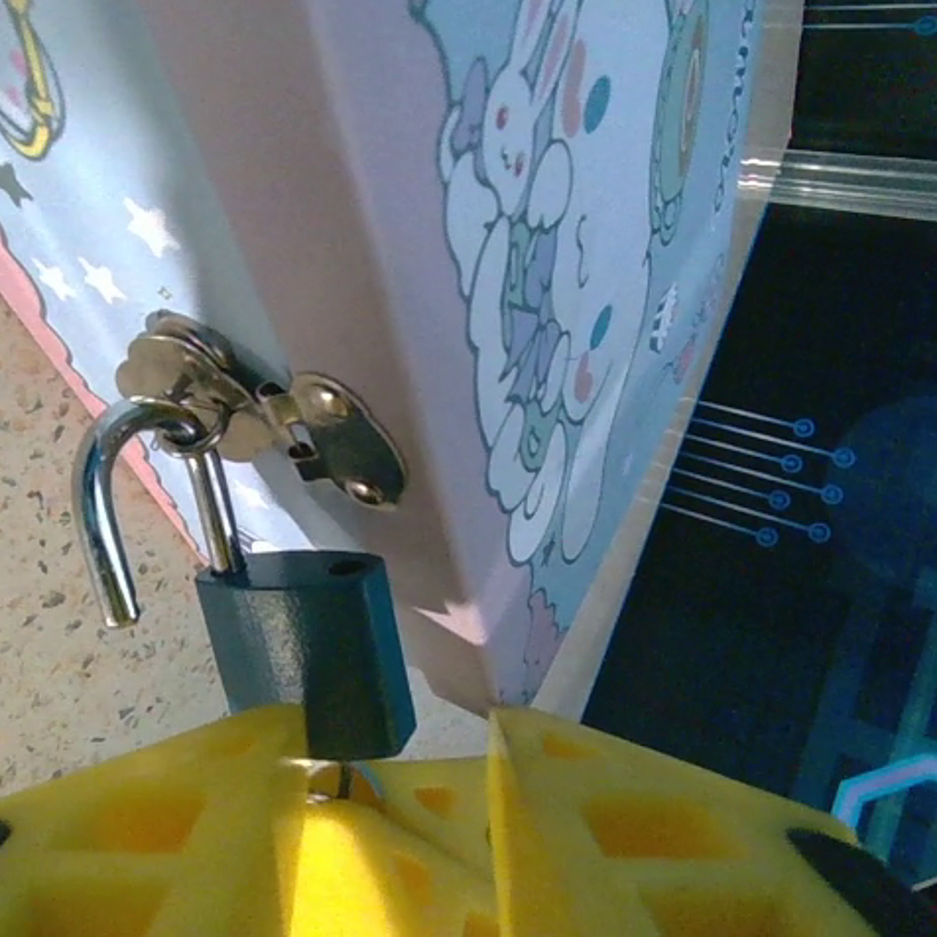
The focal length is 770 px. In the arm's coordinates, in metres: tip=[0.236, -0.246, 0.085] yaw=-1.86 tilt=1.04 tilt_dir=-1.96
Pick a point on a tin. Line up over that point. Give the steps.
Tin: pixel (544, 286)
Spot straight below the gripper: (10, 548)
Error right in the image ≈ 0.031 m
Error up in the image ≈ 0.048 m
Image right, in the arm's axes = (cos(yaw), sin(yaw)) = (cos(-1.86), sin(-1.86)) = (-0.285, -0.958)
Image up, in the arm's axes = (-sin(yaw), cos(yaw)) = (0.958, -0.285)
Move = error right × image right + error up × image up = 0.031 × (-0.285, -0.958) + 0.048 × (0.958, -0.285) = (0.037, -0.043) m
New position = tip + move = (0.236, -0.246) + (0.037, -0.043) = (0.273, -0.289) m
Distance to move = √(0.037² + (-0.043)²) = 0.057 m
Lined up before the move (within 0.02 m)? 0.057 ≥ 0.02, so no
